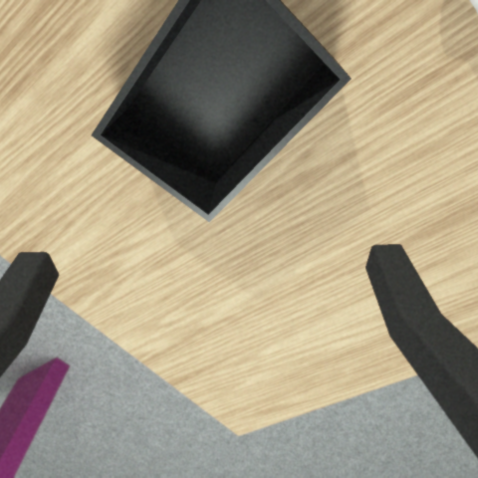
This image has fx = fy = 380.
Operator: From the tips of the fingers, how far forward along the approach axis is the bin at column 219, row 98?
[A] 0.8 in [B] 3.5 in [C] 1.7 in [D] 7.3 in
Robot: D
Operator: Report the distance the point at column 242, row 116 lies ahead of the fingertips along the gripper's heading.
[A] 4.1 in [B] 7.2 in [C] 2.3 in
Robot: B
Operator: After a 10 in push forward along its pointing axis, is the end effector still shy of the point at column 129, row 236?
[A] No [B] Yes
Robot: A
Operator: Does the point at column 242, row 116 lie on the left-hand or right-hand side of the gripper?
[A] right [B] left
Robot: A
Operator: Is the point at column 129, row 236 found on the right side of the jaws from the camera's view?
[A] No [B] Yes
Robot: A
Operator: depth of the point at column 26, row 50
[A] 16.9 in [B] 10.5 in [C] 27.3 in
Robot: B
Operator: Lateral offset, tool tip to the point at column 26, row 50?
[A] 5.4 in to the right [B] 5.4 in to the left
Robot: B
